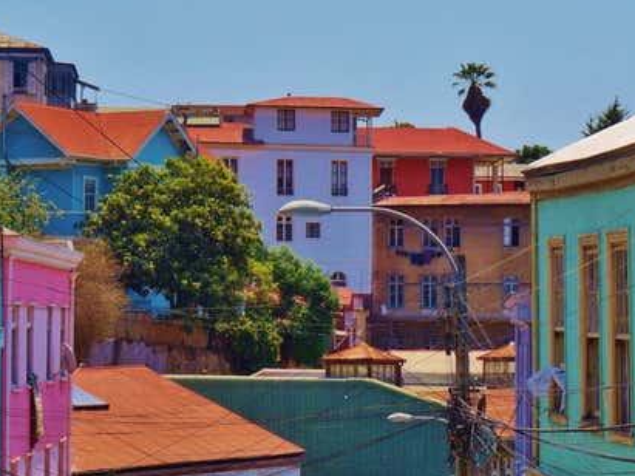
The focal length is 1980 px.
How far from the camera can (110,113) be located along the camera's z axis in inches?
3016

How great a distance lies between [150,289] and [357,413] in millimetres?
13990

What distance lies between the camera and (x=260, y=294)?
67.3 metres

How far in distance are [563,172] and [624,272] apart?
2.38 meters

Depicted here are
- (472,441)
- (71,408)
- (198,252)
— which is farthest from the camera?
(198,252)

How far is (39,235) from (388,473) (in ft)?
49.9

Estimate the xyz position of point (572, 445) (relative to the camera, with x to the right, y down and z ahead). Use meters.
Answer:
(2.83, 2.31, 22.00)

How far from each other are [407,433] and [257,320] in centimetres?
1423

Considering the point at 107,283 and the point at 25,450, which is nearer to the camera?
the point at 25,450

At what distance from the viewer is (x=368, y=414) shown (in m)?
52.7

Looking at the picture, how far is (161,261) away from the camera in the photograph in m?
64.2

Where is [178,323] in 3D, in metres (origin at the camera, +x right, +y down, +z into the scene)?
(-4.47, 2.76, 63.84)

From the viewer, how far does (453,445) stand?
24.0 meters

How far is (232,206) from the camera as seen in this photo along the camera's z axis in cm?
6537

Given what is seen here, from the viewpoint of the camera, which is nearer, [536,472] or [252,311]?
[536,472]

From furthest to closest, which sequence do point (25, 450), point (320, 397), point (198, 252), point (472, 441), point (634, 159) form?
point (198, 252) → point (320, 397) → point (25, 450) → point (472, 441) → point (634, 159)

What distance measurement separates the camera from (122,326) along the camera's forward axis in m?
61.3

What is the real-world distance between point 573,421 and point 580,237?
2.09 metres

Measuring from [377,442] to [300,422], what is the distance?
2.27 metres

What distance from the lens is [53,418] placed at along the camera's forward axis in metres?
36.8

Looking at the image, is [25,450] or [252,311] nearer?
[25,450]

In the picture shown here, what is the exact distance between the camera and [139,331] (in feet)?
204

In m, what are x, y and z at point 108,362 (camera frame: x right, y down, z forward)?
(-6.46, 3.85, 61.53)
